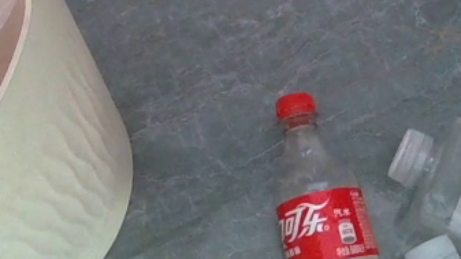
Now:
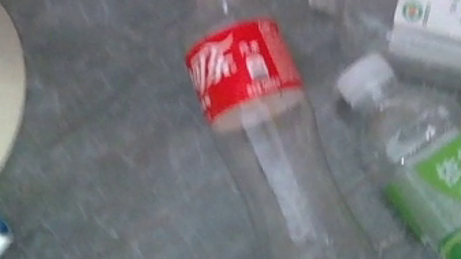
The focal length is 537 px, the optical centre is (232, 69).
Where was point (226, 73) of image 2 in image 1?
[319, 232]
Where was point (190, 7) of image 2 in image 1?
[286, 158]
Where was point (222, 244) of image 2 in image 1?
out of view
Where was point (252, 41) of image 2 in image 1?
[345, 207]
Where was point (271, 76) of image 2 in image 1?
[358, 241]
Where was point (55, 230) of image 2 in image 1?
out of view
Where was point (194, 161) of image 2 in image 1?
out of view
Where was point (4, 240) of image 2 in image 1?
out of view
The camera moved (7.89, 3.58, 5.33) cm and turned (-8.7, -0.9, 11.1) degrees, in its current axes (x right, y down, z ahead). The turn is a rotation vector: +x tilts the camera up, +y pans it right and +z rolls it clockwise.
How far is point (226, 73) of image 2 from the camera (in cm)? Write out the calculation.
In image 1: (319, 232)
Lens distortion: small
Corrected for the turn = (319, 232) rotated by (8.7, 0.9, -11.1) degrees = (346, 127)
Disparity in x = 346 - 226 = 120 px
Pixels from centre = 346 - 232 = 114 px
Depth = (focal length * move right - pixels from centre * move ahead) / disparity = (537 * 7.89 - 114 * 5.33) / 120 = (4236.93 - 607.62) / 120 = 3629.31 / 120 = 30.2 cm
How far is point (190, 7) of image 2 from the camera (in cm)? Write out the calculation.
In image 1: (286, 158)
Lens distortion: small
Corrected for the turn = (286, 158) rotated by (8.7, 0.9, -11.1) degrees = (302, 64)
Disparity in x = 302 - 190 = 112 px
Pixels from centre = 302 - 232 = 70 px
Depth = (focal length * move right - pixels from centre * move ahead) / disparity = (537 * 7.89 - 70 * 5.33) / 112 = (4236.93 - 373.1) / 112 = 3863.83 / 112 = 34.5 cm
